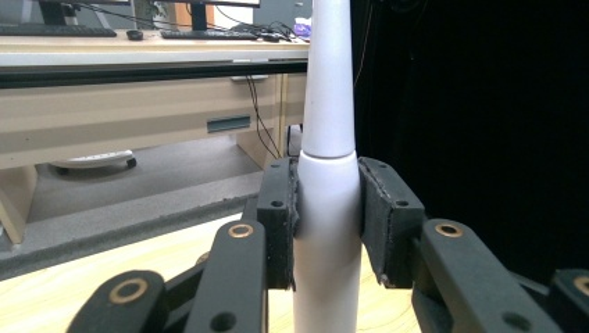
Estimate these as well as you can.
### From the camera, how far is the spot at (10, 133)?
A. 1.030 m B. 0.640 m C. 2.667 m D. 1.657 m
A

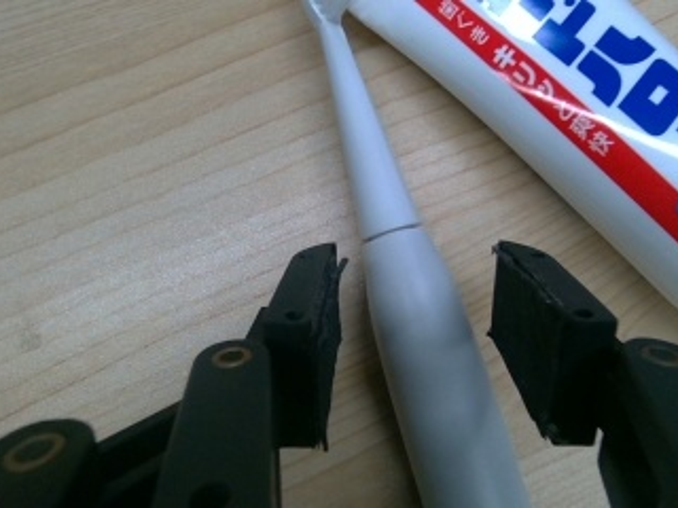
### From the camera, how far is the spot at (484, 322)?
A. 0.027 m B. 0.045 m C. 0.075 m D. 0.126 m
D

